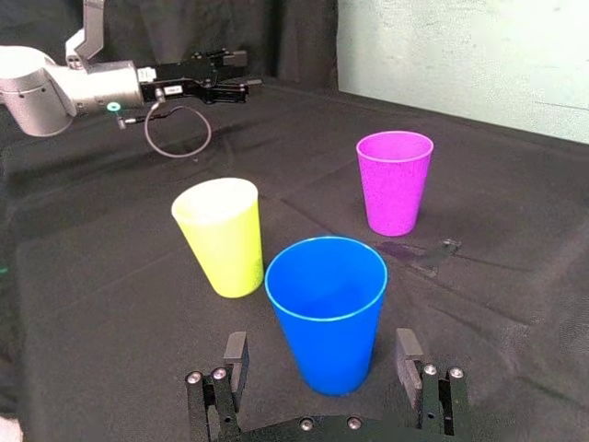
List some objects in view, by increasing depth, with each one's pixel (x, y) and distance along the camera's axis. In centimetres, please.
- blue cup: [326, 294], 23.5 cm
- yellow cup: [219, 271], 27.4 cm
- purple cup: [394, 165], 28.4 cm

